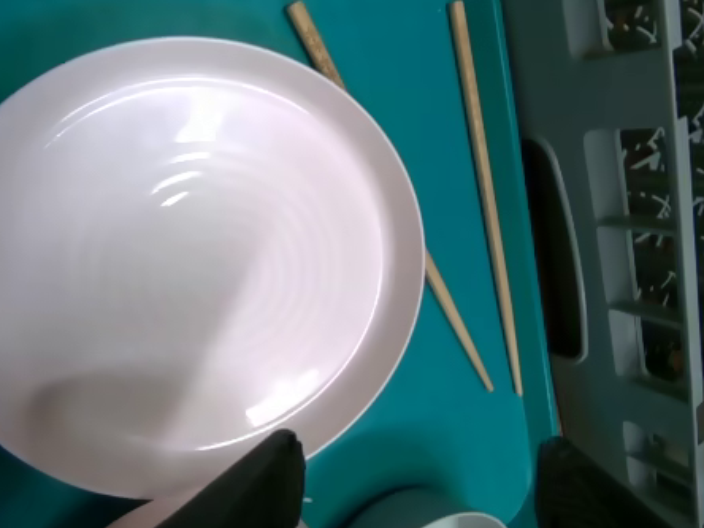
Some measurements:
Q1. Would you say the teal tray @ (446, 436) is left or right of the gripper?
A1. right

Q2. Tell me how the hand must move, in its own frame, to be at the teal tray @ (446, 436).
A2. 1.5 centimetres right, 15.7 centimetres down, 17.0 centimetres forward

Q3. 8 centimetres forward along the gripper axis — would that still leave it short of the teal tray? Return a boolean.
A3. true

